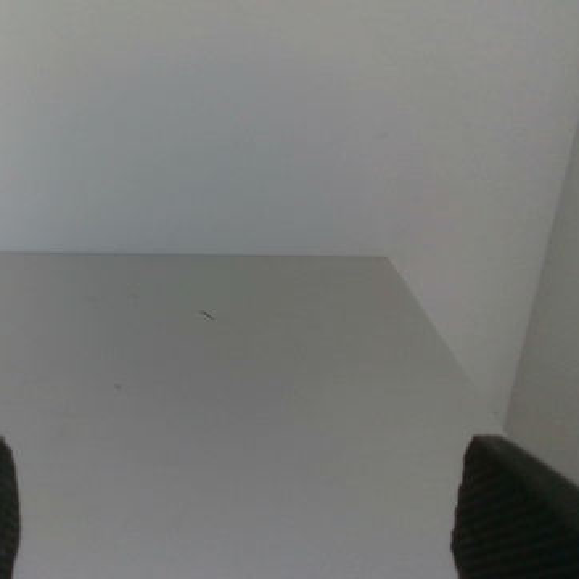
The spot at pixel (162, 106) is thirteen centimetres above the table.
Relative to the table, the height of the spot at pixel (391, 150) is ten centimetres.
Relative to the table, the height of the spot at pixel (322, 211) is five centimetres.
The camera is twenty-five centimetres above the table.
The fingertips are seventeen centimetres off the table.
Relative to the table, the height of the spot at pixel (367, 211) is five centimetres.
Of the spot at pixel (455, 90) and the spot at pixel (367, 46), the spot at pixel (455, 90) is lower.
